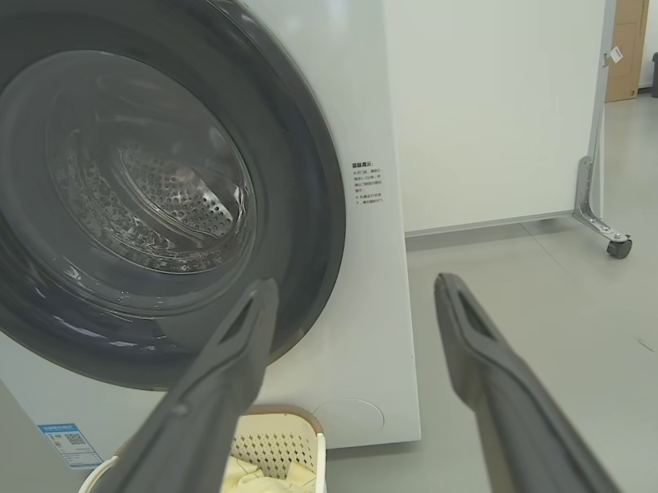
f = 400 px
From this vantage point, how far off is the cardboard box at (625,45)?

around 266.1 cm

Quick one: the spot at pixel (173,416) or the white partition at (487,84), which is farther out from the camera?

the white partition at (487,84)

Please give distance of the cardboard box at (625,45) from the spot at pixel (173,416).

around 368.0 cm

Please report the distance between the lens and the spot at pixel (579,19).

around 90.1 cm

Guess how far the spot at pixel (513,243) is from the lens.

around 113.9 cm

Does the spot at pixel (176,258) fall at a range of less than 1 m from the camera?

yes

